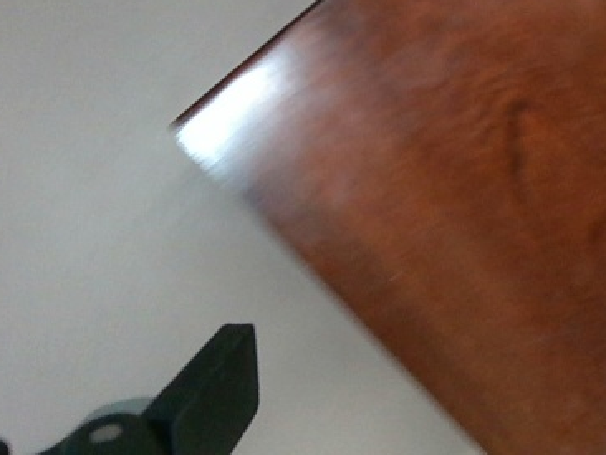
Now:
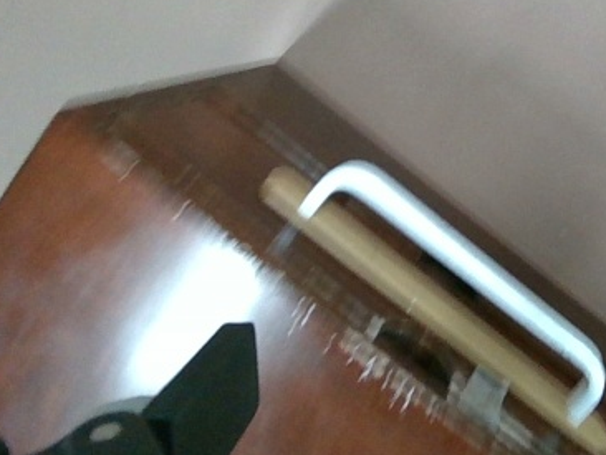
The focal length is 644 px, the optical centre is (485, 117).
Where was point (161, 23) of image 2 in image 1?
out of view
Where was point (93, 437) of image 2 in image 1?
on the gripper
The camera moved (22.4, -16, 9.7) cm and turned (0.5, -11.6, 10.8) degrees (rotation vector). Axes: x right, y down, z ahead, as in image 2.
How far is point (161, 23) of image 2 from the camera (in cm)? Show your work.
In image 1: out of view, so can't triangulate
Depth ≈ 44.5 cm
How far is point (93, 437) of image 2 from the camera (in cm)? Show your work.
In image 1: it moves with the camera, so can't triangulate
Depth ≈ 10.3 cm
